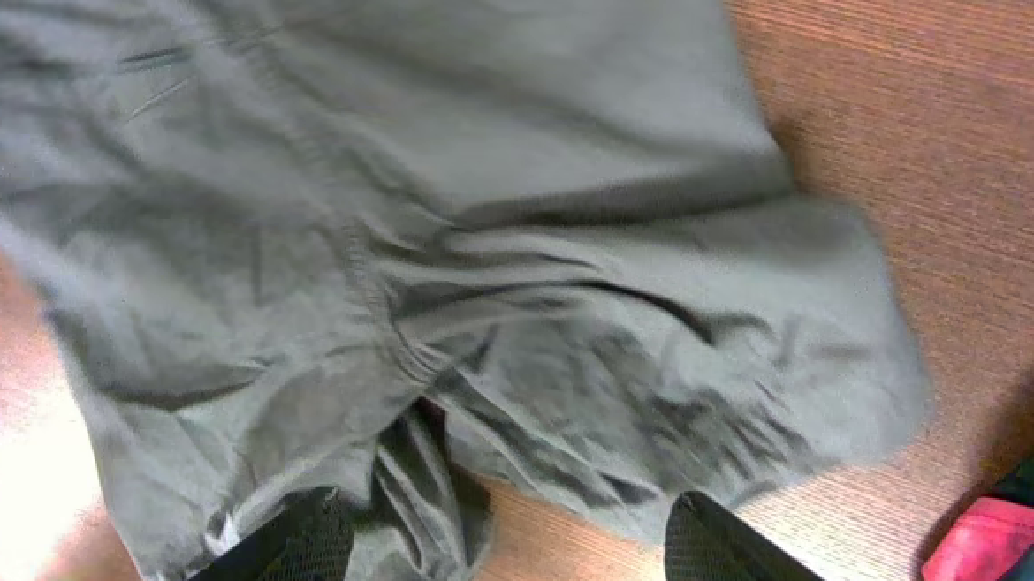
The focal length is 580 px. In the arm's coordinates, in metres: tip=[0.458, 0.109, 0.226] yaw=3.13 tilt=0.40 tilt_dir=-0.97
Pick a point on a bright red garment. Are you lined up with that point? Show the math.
Bright red garment: pixel (999, 528)
Spot straight below the gripper: (605, 333)
Gap right in the picture ≈ 0.188 m
Gap up in the picture ≈ -0.087 m
Picture right, in the arm's axes = (cos(yaw), sin(yaw)) = (cos(3.13), sin(3.13)) = (-1.000, 0.012)
Picture up, in the arm's axes = (-sin(yaw), cos(yaw)) = (-0.012, -1.000)
Move = gap right × picture right + gap up × picture up = 0.188 × (-1.000, 0.012) + (-0.087) × (-0.012, -1.000) = (-0.187, 0.089) m
Goal = tip + move = (0.458, 0.109) + (-0.187, 0.089) = (0.271, 0.198) m
Length of the move = √((-0.187)² + 0.089²) = 0.207 m
Lined up (within 0.02 m)? 0.207 ≥ 0.02, so no
